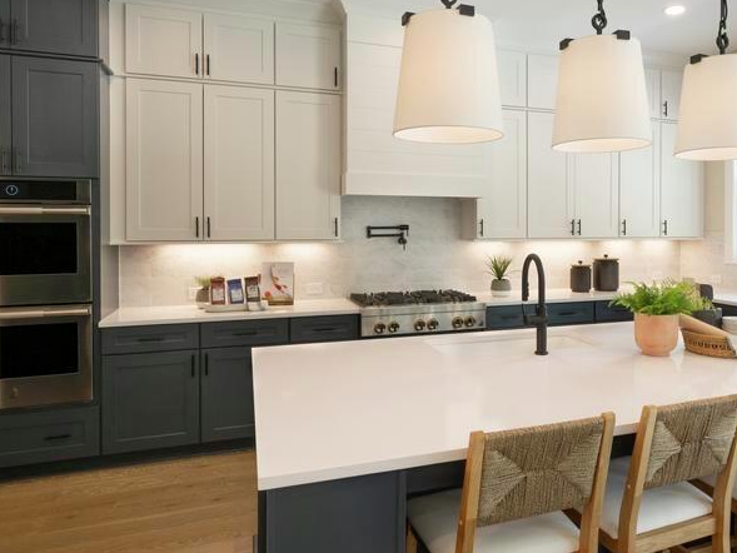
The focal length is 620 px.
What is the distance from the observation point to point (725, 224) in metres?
4.80

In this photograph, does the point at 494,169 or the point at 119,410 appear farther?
the point at 494,169

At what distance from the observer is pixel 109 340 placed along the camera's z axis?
3799 millimetres

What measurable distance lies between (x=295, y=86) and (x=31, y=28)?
1426mm

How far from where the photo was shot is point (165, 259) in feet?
14.3

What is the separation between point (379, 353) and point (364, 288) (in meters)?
2.19

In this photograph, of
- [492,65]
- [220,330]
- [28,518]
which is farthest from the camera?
[220,330]

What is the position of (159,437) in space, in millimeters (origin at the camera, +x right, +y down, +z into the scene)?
(-1156, 910, 3908)

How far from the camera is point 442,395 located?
186 cm

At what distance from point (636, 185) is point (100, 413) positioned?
412 cm

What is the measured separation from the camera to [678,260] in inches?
211

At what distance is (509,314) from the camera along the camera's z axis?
173 inches

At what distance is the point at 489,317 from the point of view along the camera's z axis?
438 centimetres

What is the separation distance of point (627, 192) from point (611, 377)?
3.33m

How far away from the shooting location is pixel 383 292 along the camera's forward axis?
4690 mm

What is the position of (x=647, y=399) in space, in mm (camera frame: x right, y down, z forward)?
(810, 355, 1709)

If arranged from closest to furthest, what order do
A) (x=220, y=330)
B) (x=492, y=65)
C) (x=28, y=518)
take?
(x=492, y=65) < (x=28, y=518) < (x=220, y=330)

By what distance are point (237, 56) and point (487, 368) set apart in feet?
9.31

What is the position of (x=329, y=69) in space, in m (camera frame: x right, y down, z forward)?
(-0.23, -1.40, 4.20)

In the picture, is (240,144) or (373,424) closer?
(373,424)

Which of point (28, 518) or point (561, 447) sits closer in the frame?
point (561, 447)

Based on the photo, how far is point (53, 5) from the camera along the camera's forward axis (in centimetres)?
354

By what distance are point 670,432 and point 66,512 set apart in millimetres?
2952
